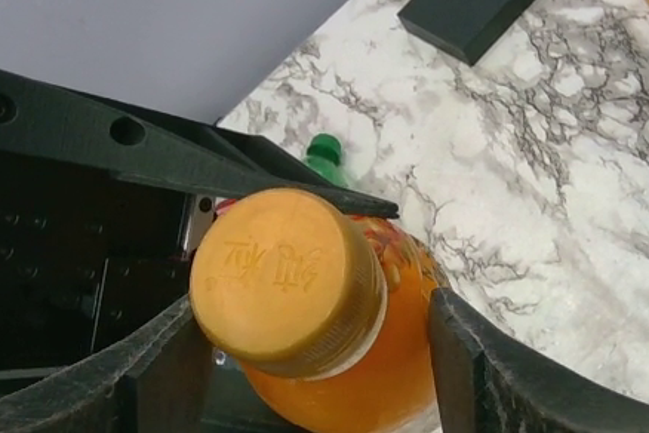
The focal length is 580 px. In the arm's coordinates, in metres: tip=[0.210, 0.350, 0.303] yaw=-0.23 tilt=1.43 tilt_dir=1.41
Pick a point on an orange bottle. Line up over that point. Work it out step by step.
Orange bottle: pixel (314, 295)
Going straight down, the gripper lands at: (324, 302)
Gap right in the picture ≈ 0.014 m
Gap up in the picture ≈ -0.013 m
Picture right, in the arm's axes = (cos(yaw), sin(yaw)) = (cos(-0.23), sin(-0.23)) = (0.974, -0.228)
Picture up, in the arm's axes = (-sin(yaw), cos(yaw)) = (0.228, 0.974)
Move = gap right × picture right + gap up × picture up = 0.014 × (0.974, -0.228) + (-0.013) × (0.228, 0.974) = (0.011, -0.016) m
Target = tip + move = (0.210, 0.350) + (0.011, -0.016) = (0.221, 0.334) m
Distance to move = √(0.011² + (-0.016)²) = 0.019 m
Already lined up (within 0.02 m)? 0.019 < 0.02, so yes
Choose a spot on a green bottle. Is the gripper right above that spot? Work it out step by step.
Green bottle: pixel (323, 154)
Going straight down, the gripper lands at: (324, 302)
Gap right in the picture ≈ -0.155 m
Gap up in the picture ≈ 0.279 m
Picture right, in the arm's axes = (cos(yaw), sin(yaw)) = (cos(-0.23), sin(-0.23)) = (0.974, -0.228)
Picture up, in the arm's axes = (-sin(yaw), cos(yaw)) = (0.228, 0.974)
Move = gap right × picture right + gap up × picture up = -0.155 × (0.974, -0.228) + 0.279 × (0.228, 0.974) = (-0.087, 0.307) m
Target = tip + move = (0.210, 0.350) + (-0.087, 0.307) = (0.123, 0.657) m
Distance to move = √((-0.087)² + 0.307²) = 0.319 m
Lined up (within 0.02 m)? 0.319 ≥ 0.02, so no
